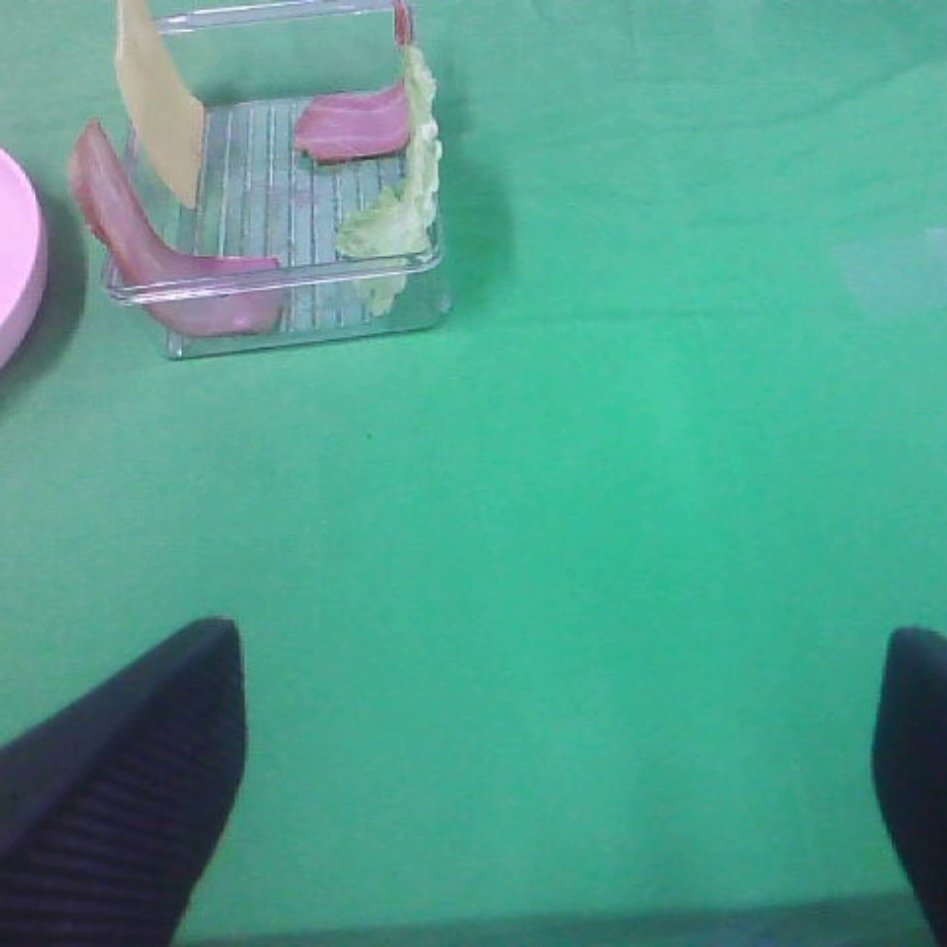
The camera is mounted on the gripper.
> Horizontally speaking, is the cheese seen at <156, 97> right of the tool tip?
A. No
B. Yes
A
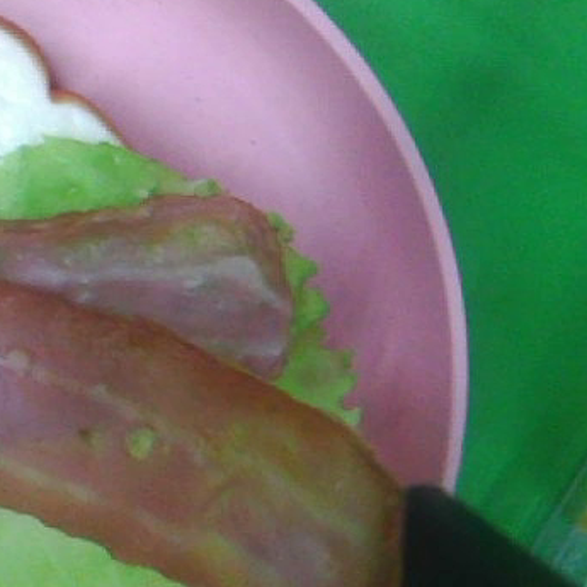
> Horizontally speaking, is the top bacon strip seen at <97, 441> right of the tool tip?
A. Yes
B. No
B
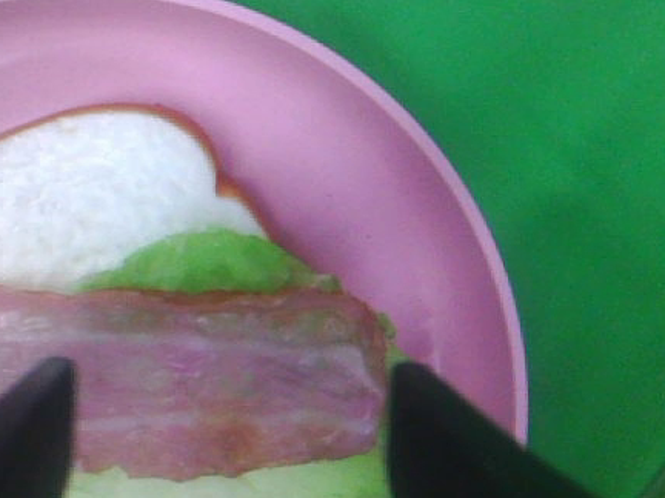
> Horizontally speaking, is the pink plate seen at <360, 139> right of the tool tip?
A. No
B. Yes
B
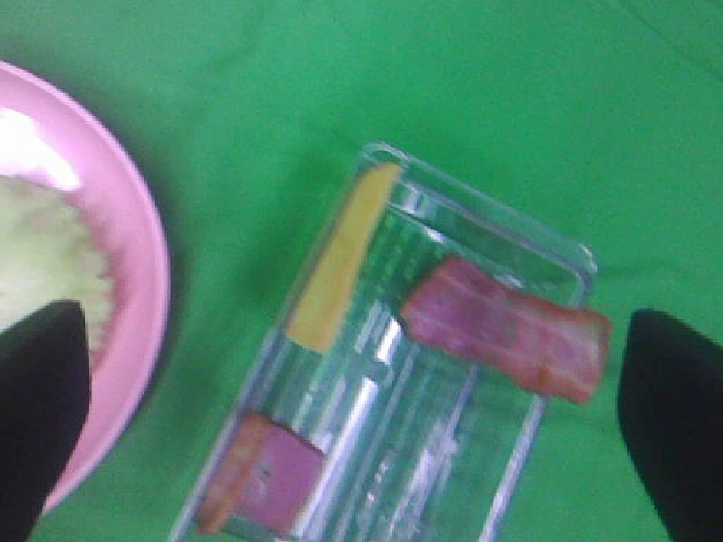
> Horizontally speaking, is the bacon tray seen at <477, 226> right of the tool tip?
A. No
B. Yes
B
